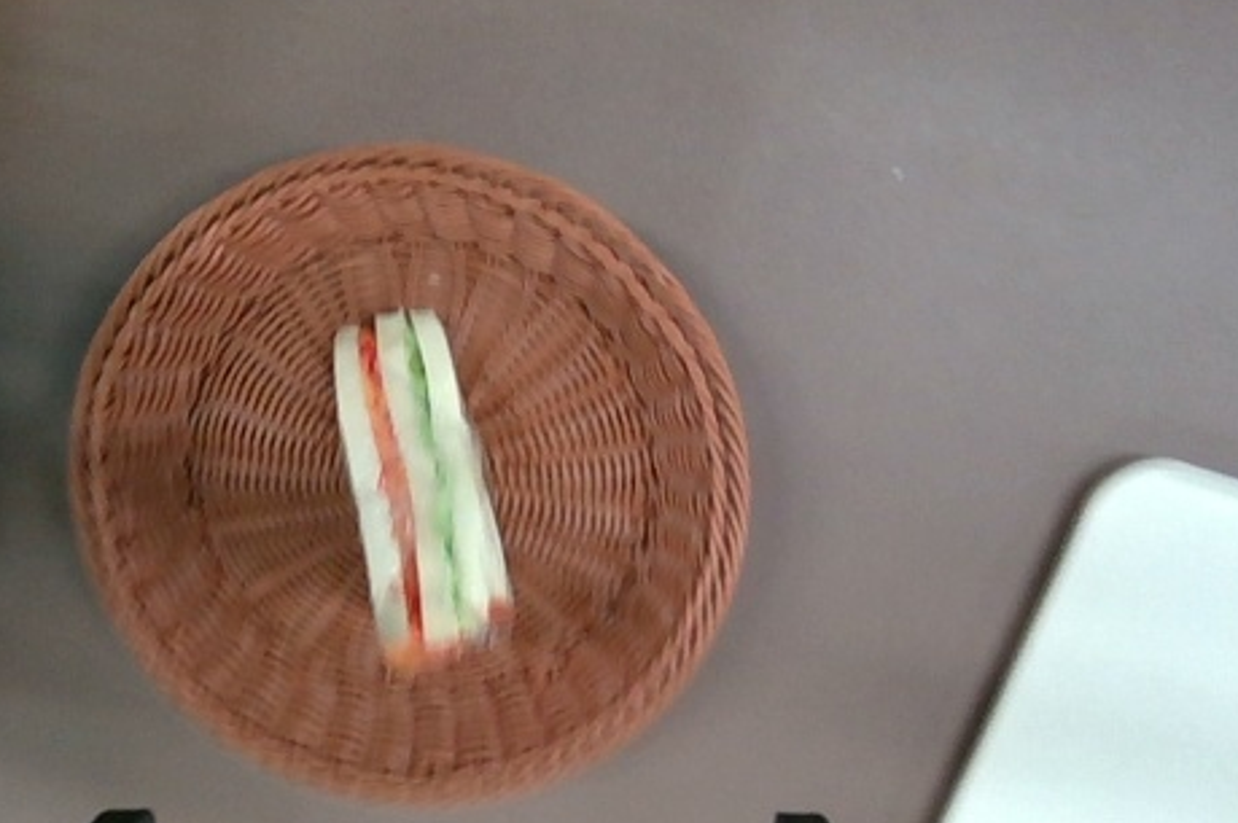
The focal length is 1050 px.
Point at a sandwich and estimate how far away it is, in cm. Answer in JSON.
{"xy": [415, 517], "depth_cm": 40.8}
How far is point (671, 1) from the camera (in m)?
0.447
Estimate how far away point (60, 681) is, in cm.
53.7
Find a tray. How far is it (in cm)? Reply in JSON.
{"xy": [1217, 751], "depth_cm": 53.2}
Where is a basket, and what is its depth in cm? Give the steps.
Pixel: (219, 375)
Edge pixels: (74, 496), (745, 454)
Apparent size = √((745 - 74)² + (496 - 454)²) = 672 px
Physical size ≈ 29.5 cm
Depth = focal length · physical size / apparent size = 1050 · 29.5 / 672 = 46.1 cm
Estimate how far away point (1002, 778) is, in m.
0.538
